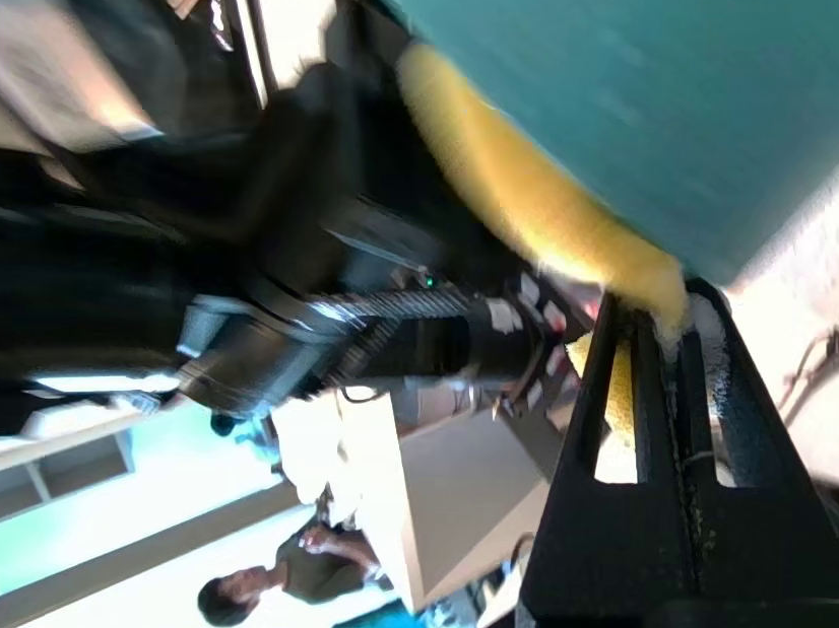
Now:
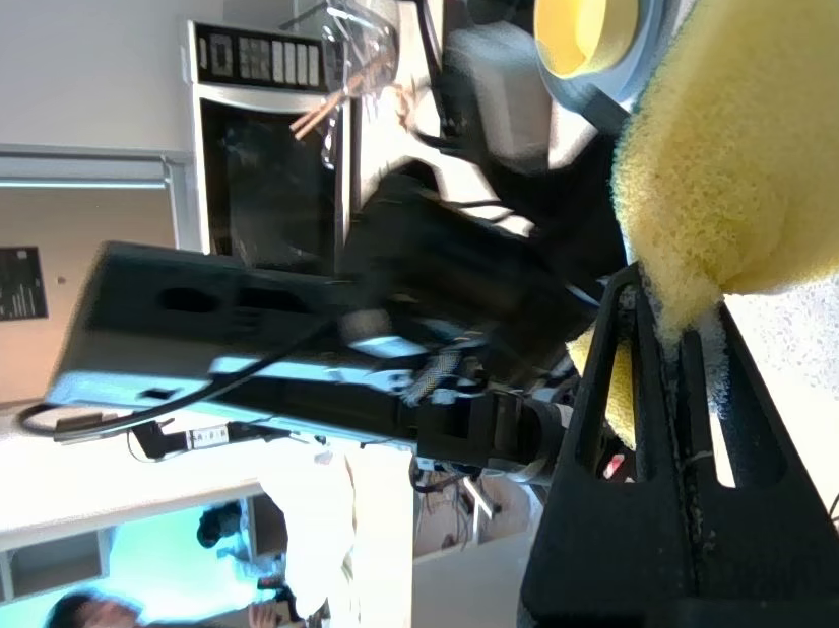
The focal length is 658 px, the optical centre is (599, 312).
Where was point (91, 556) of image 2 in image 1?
[115, 455]
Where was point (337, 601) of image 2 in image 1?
[338, 484]
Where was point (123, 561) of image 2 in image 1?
[146, 456]
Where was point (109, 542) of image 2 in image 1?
[128, 441]
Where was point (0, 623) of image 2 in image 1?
[42, 520]
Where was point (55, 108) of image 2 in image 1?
out of view
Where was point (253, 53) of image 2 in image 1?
out of view
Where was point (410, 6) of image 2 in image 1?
out of view
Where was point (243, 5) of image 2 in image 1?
out of view
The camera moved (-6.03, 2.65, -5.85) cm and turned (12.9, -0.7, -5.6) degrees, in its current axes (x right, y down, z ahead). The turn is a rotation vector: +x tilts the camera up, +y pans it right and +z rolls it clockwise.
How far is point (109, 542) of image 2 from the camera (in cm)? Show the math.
Same point in image 1: (128, 441)
Lens distortion: small
With the camera's turn undone = (128, 441) rotated by (-12.9, 0.7, 5.6) degrees = (92, 552)
Disparity in x = 92 − 109 = -17 px
Pixels from centre = 92 − 599 = -507 px
Depth = (focal length × move right − pixels from centre × move ahead) / disparity = (658 × (-6.03) − (-507) × (-5.85)) / (-17) = (-3967.74 − 2965.95) / (-17) = -6933.69 / (-17) = 407.9 cm
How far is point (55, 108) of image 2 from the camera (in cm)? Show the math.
Same point in image 1: out of view, so can't triangulate
Depth ≈ 131.6 cm
